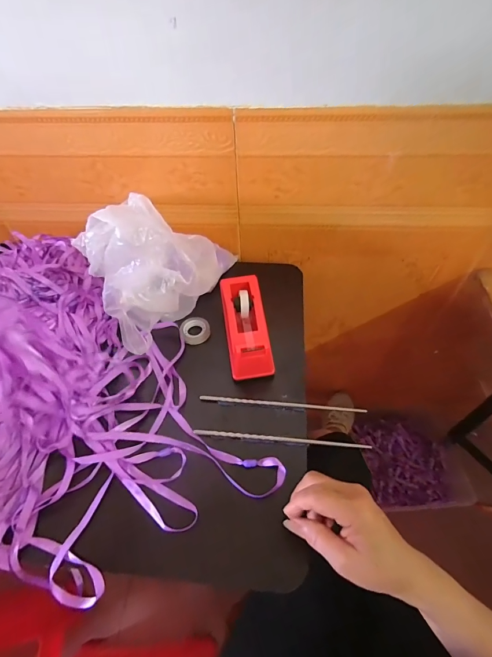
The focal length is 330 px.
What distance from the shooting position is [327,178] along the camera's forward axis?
1.751 feet

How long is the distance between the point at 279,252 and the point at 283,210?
88mm

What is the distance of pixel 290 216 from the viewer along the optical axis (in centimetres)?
59.8

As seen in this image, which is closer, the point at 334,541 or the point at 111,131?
the point at 334,541

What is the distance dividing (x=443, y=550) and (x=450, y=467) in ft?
1.357

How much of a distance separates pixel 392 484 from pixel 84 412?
93.0 centimetres

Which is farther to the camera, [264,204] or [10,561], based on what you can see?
[264,204]

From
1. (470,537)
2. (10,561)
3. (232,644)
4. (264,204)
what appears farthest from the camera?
(470,537)

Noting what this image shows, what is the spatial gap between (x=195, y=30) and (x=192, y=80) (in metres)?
0.055

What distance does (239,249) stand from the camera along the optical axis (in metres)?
0.645

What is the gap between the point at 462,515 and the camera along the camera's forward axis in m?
1.140

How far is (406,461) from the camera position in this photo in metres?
1.016

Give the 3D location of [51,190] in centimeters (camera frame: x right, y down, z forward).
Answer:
(-34.7, -24.5, 58.5)

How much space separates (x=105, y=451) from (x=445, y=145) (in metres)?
0.620

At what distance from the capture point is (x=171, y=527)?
36.0cm

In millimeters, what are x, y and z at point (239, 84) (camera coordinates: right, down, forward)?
(-9, -356, 480)

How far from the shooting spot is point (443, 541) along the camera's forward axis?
1.178 m

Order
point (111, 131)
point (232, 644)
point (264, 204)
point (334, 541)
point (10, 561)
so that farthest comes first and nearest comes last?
point (264, 204)
point (111, 131)
point (232, 644)
point (10, 561)
point (334, 541)

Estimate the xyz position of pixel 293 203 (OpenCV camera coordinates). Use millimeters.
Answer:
(83, -219, 576)

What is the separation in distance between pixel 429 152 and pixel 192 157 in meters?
0.351

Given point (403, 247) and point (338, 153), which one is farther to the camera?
point (403, 247)

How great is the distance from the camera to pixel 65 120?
0.487 meters

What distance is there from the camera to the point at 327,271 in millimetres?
664
